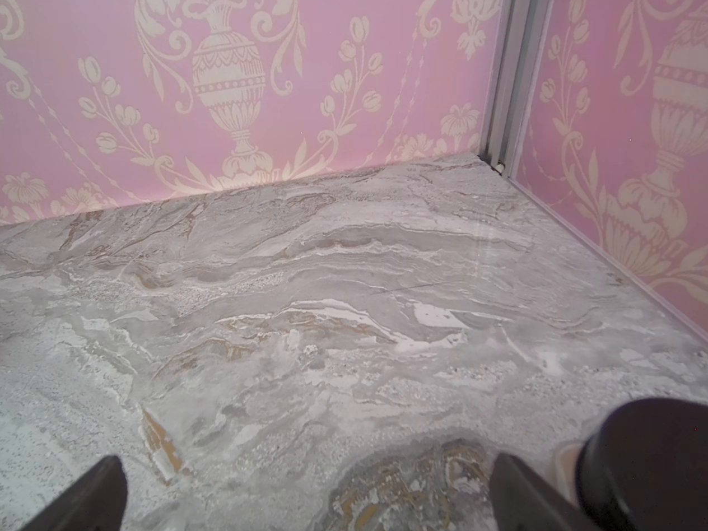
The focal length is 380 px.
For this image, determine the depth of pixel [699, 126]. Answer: 31.0cm
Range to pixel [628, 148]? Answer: 36.6cm
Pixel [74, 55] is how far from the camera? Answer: 36.2cm
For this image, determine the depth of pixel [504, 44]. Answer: 45.2cm
